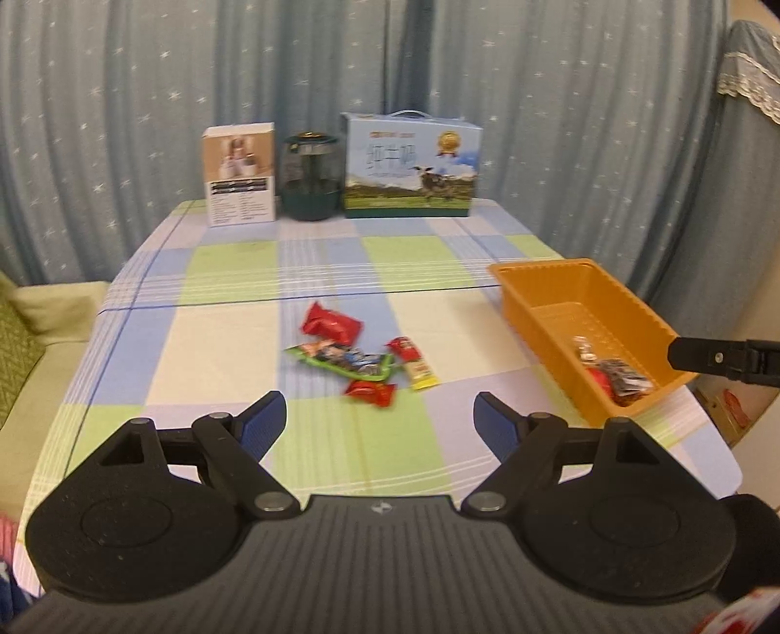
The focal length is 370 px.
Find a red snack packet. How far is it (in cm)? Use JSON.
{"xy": [329, 324], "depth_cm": 40.4}
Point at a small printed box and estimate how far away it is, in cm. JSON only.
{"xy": [237, 152], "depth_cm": 58.5}
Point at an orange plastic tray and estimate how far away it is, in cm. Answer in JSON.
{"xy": [556, 302], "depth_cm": 51.6}
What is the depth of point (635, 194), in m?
1.002
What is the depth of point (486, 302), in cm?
51.4
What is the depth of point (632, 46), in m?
0.713
